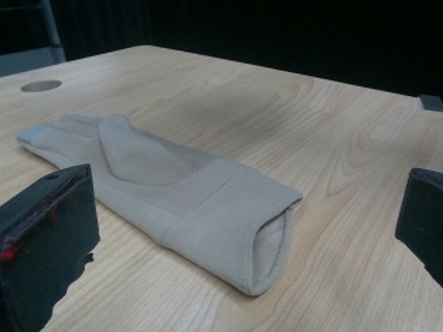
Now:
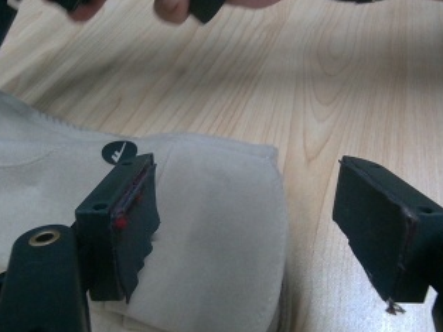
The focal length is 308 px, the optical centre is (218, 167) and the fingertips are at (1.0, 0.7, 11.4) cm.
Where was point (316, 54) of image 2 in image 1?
[357, 136]
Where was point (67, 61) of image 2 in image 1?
[173, 105]
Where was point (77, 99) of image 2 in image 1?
[173, 126]
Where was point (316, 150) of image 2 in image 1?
[336, 190]
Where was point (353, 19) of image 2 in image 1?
[396, 121]
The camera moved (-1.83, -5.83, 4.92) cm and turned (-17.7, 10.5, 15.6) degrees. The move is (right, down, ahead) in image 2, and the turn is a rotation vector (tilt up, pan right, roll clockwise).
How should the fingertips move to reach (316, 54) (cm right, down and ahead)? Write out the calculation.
In image 1: (357, 136)
Lens distortion: small
With the camera's turn undone = (357, 136) rotated by (17.7, -10.5, -15.6) degrees = (277, 8)
Shift in y = 8 - 54 = -46 px
Pixels from centre = 8 - 167 = -159 px
Depth = (focal length * move down - pixels from centre * move ahead) / shift = (308 * (-5.83) - (-159) * 4.92) / (-46) = (-1795.64 - (-782.28)) / (-46) = -1013.36 / (-46) = 22.0 cm
Right of the camera = (x - centre x) * depth / focal length = (316 - 218) * 22.0 / 308 = 7.0 cm
Down from the camera = (y - centre y) * depth / focal length = (54 - 167) * 22.0 / 308 = -8.1 cm
From the fingertips = (right, down, depth) - fingertips = (7.0, -8.1, 22.0) - (1.0, 0.7, 11.4) = (6.0, -8.8, 10.6) cm
Between the fingers? no
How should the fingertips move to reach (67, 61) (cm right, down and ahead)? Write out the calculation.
In image 1: (173, 105)
Lens distortion: small
With the camera's turn undone = (173, 105) rotated by (17.7, -10.5, -15.6) degrees = (72, 17)
Shift in y = 17 - 61 = -44 px
Pixels from centre = 17 - 167 = -150 px
Depth = (focal length * move down - pixels from centre * move ahead) / shift = (308 * (-5.83) - (-150) * 4.92) / (-44) = (-1795.64 - (-738)) / (-44) = -1057.64 / (-44) = 24.0 cm
Right of the camera = (x - centre x) * depth / focal length = (67 - 218) * 24.0 / 308 = -11.8 cm
Down from the camera = (y - centre y) * depth / focal length = (61 - 167) * 24.0 / 308 = -8.3 cm
From the fingertips = (right, down, depth) - fingertips = (-11.8, -8.3, 24.0) - (1.0, 0.7, 11.4) = (-12.8, -9.0, 12.6) cm
Between the fingers? no
